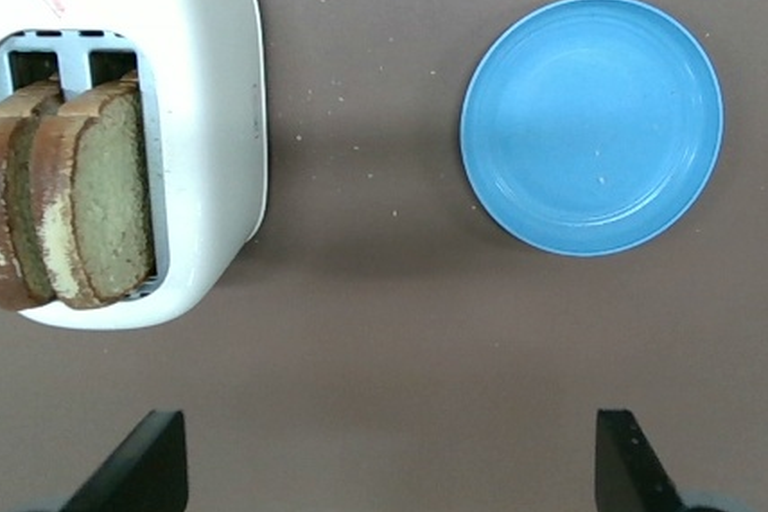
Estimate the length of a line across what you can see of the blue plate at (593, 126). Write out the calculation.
Actual size ≈ 19.9 cm
Opposite edges: (460, 125), (724, 125)
Apparent size = 724 - 460 = 264 px
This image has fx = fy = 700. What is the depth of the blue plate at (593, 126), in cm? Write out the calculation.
Depth = focal length · actual size / apparent size = 700 · 19.9 / 264 = 52.8 cm
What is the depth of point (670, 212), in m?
0.544
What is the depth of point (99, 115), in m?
0.338
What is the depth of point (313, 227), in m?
0.555
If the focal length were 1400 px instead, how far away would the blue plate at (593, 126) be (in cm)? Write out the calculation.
Depth = focal length · actual size / apparent size = 1400 · 19.9 / 264 = 105.5 cm
